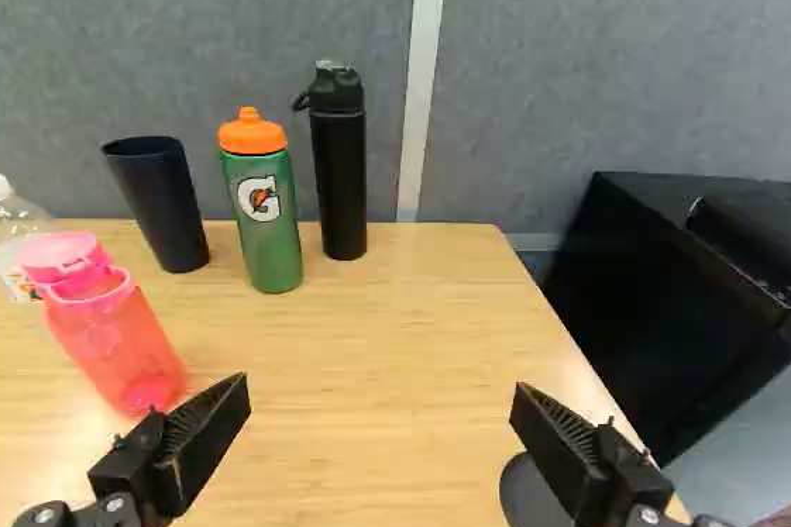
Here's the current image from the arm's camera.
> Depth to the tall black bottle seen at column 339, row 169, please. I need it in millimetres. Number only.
449
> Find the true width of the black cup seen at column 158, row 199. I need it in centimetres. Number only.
8.4
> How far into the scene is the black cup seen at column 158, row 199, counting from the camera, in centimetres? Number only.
42.2
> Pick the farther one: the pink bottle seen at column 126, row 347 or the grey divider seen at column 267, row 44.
grey divider
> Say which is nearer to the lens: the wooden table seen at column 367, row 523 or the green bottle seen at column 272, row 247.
wooden table
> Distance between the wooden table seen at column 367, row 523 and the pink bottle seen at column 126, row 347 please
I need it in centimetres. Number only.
23.3
